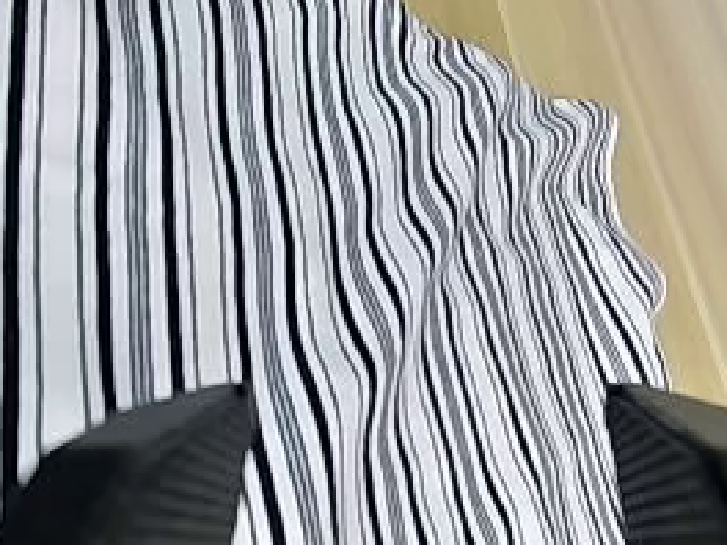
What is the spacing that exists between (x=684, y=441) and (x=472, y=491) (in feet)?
0.622

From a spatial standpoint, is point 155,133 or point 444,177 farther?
point 444,177

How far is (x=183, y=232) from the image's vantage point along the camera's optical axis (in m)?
0.223

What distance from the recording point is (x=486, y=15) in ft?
1.358

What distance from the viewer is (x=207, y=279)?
22.2 cm

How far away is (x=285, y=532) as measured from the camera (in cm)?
20.5

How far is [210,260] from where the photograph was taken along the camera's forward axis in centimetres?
22.6

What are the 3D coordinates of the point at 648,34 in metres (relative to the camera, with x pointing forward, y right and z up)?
(0.549, 0.181, 0.150)

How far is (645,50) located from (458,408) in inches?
13.69

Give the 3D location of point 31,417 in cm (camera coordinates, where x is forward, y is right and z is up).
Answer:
(17.3, -6.9, -3.0)

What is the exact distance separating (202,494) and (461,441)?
191mm

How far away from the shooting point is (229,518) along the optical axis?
96 millimetres

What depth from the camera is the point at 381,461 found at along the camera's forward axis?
9.40 inches

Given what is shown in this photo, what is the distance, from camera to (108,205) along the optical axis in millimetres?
211

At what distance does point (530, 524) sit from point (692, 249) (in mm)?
250

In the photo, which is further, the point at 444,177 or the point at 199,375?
the point at 444,177

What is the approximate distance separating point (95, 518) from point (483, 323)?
24.5 cm

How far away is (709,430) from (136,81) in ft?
0.639

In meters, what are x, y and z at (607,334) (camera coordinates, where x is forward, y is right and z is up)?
(0.357, 0.105, -0.027)

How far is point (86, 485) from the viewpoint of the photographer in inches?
2.80
